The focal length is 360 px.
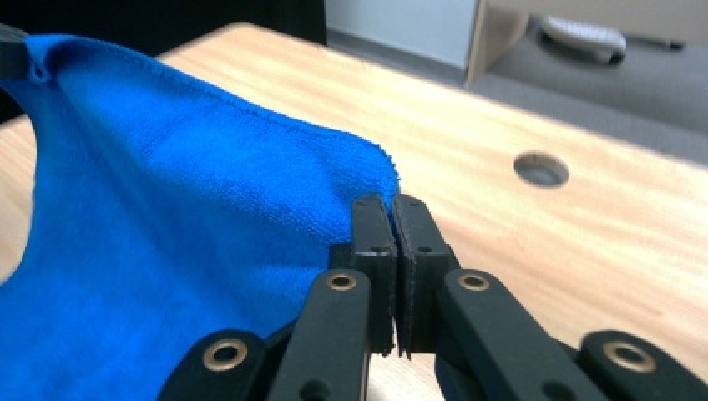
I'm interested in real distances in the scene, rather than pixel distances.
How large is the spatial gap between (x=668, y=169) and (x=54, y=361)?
1.635 ft

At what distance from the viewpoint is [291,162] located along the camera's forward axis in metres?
0.13

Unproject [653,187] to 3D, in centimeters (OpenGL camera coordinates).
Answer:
(26.6, 1.1, -31.8)

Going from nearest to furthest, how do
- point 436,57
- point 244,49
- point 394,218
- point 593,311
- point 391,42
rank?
point 394,218 < point 593,311 < point 244,49 < point 436,57 < point 391,42

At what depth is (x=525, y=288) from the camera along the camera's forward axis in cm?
26.0

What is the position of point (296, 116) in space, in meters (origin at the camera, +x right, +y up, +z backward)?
(-0.067, 0.099, -0.428)

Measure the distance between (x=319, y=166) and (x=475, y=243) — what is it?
20.3cm

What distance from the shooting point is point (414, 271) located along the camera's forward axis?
0.08m

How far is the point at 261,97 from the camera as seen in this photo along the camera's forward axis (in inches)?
18.13

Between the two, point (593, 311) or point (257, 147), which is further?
point (593, 311)

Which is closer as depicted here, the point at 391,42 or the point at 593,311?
the point at 593,311

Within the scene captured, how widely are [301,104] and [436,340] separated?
1.326ft

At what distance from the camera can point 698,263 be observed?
0.27 metres

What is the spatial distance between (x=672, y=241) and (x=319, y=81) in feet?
1.32

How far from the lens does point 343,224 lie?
115mm

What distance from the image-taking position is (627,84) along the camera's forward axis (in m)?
1.45

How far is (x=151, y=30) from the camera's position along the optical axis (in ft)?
3.94
